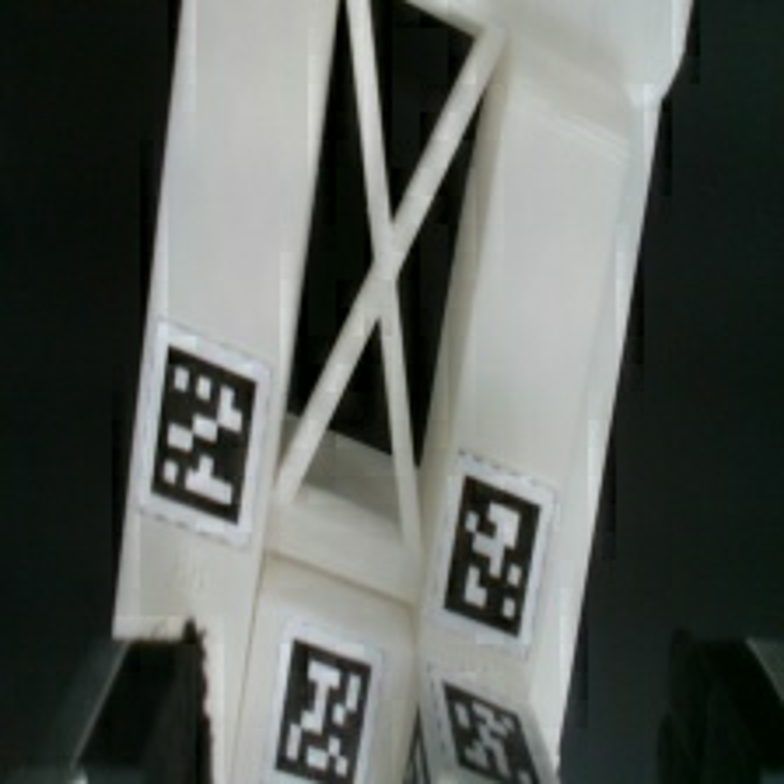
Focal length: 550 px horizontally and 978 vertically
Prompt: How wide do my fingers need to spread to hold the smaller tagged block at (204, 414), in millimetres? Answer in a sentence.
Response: The width of the smaller tagged block at (204, 414) is 25 mm.

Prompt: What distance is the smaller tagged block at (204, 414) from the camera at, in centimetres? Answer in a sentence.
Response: Looking through the camera, the smaller tagged block at (204, 414) is about 12.4 cm away.

